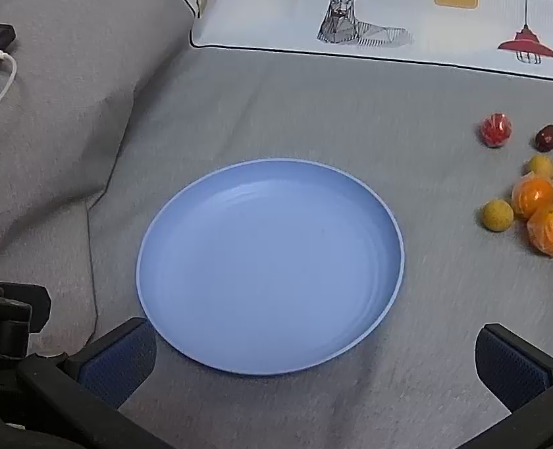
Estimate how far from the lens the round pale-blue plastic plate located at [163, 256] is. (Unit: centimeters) 38.8 centimeters
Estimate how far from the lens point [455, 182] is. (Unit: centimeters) 42.3 centimeters
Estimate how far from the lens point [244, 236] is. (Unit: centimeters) 40.3 centimeters
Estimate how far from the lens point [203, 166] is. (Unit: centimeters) 47.2 centimeters
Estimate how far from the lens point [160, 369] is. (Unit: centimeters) 33.5 centimeters
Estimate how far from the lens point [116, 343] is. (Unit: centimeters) 11.8 centimeters
